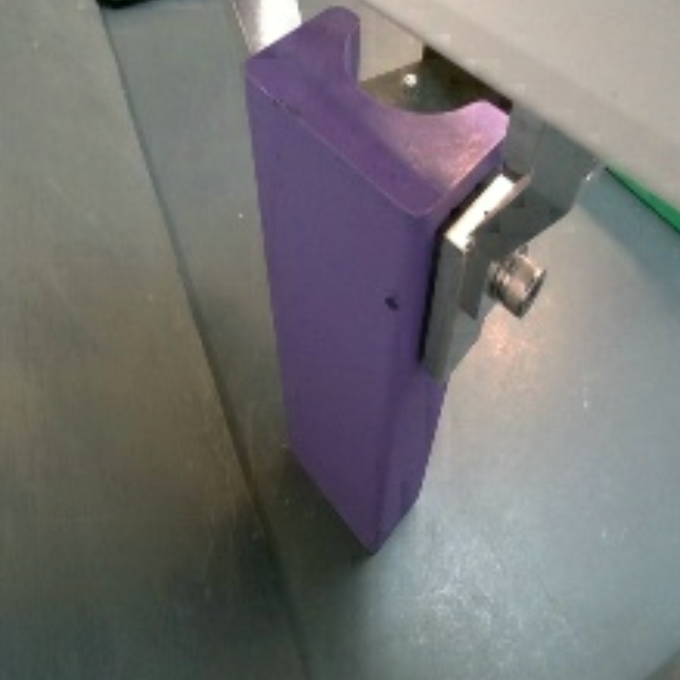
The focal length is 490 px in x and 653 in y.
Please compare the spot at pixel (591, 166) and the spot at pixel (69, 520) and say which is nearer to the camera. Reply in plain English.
The spot at pixel (591, 166) is in front.
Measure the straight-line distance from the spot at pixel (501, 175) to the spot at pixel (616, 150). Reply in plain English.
0.042 m
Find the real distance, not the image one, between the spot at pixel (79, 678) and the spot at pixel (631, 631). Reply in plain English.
0.210 m
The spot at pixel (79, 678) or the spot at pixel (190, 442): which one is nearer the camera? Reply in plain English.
the spot at pixel (79, 678)
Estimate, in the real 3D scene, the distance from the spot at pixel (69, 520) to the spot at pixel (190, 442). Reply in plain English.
Around 0.060 m.
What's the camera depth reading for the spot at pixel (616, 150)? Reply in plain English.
Close to 0.067 m.
